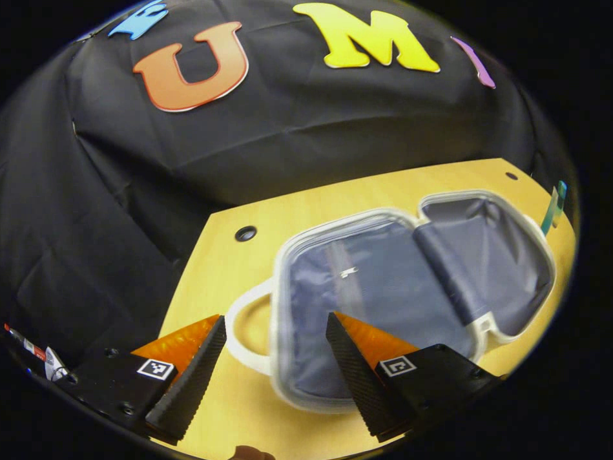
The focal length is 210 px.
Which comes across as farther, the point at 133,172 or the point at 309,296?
the point at 133,172

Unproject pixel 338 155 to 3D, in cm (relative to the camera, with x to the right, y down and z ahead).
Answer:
(8.1, -20.3, 46.2)

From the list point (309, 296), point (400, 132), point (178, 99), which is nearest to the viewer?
point (309, 296)

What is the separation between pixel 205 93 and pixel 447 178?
66.5cm

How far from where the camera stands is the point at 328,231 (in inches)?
11.91

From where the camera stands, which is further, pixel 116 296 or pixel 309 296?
pixel 116 296

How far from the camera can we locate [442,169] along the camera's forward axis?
0.498 m

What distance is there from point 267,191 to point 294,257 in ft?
0.915

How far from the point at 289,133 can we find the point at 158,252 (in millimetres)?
491

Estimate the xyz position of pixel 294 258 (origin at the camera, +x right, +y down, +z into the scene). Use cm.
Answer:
(-1.6, 4.5, 28.7)

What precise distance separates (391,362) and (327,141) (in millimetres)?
478

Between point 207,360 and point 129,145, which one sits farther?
point 129,145

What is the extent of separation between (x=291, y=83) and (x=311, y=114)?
0.312 ft

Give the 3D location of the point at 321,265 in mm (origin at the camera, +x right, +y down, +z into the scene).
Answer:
(21, 55, 279)

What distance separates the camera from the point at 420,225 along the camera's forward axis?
0.265 meters

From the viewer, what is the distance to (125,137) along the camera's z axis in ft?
1.034

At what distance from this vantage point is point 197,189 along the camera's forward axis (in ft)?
1.541

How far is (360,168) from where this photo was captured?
1.609 ft

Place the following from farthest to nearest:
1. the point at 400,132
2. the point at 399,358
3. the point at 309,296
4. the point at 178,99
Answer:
the point at 400,132, the point at 178,99, the point at 309,296, the point at 399,358

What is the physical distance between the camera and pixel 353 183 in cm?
51.0

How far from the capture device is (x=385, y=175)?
515mm

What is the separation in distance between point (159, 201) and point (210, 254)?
0.241 meters

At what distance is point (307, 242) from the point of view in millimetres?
299
